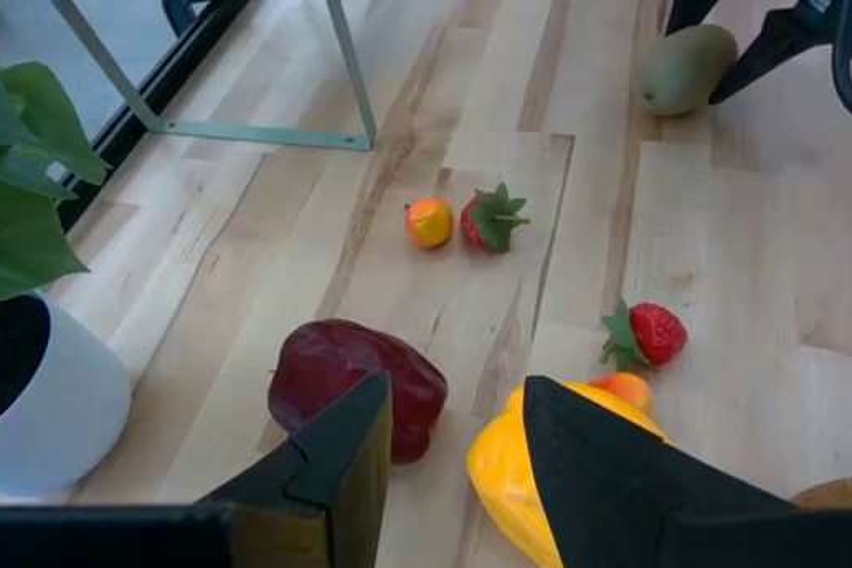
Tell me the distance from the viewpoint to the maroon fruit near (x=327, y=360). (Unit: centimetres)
24.1 centimetres
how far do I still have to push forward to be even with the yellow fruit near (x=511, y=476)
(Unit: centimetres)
7.1 centimetres
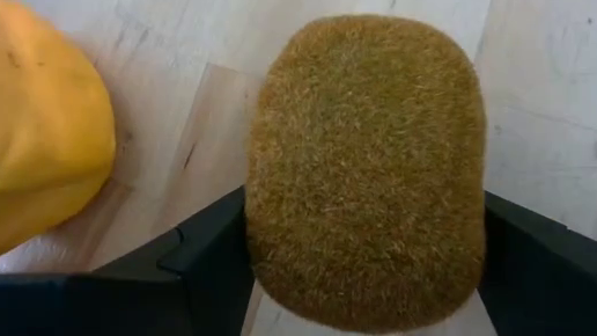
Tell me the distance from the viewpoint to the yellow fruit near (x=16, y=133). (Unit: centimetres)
8.4 centimetres
